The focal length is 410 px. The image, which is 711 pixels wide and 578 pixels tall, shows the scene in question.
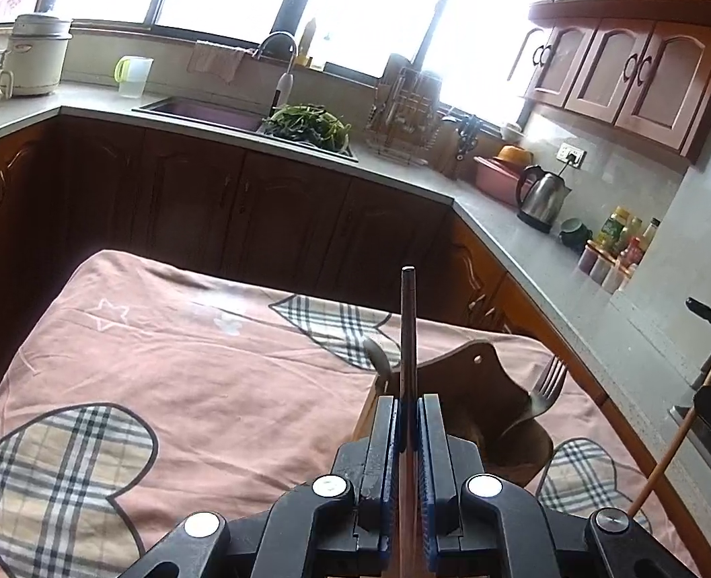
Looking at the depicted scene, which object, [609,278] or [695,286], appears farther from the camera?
[609,278]

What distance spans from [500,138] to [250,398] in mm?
1836

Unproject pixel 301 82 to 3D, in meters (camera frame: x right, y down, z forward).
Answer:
(-0.247, -0.873, 1.604)

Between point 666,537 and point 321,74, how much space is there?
6.087 feet

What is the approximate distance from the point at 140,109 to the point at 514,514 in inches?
59.51

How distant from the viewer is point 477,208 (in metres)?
1.370

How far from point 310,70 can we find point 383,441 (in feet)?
5.880

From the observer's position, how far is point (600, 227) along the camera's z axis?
1.338m

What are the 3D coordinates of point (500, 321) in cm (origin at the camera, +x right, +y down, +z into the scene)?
(36.2, 8.2, 99.9)

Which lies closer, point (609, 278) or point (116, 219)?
point (609, 278)

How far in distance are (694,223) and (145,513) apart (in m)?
1.172

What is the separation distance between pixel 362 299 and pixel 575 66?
1202mm

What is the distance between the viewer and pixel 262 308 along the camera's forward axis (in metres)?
0.569

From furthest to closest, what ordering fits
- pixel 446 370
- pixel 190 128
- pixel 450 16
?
pixel 450 16 > pixel 190 128 > pixel 446 370

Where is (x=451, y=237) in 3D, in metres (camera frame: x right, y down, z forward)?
(0.314, -0.171, 1.346)

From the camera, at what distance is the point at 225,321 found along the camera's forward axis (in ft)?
1.689

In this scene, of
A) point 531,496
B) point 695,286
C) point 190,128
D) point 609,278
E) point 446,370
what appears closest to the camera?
point 531,496

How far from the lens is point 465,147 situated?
1657mm

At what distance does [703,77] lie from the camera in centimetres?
68.5

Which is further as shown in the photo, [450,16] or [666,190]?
[450,16]

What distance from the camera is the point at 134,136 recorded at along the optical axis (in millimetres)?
1133

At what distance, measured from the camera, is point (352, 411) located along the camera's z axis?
1.479 ft

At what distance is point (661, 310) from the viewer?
829mm
